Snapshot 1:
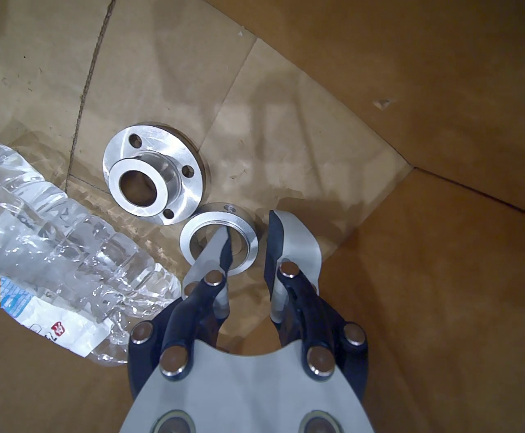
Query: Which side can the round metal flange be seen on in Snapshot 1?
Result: left
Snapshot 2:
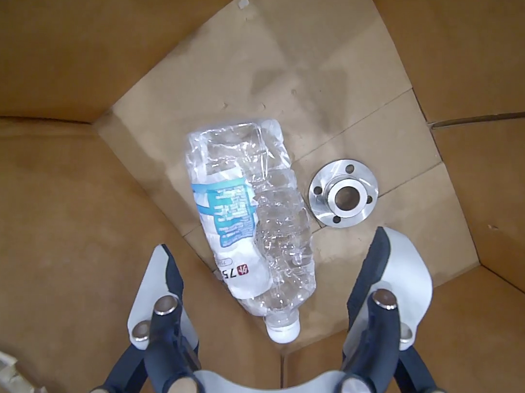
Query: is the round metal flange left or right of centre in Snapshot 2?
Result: right
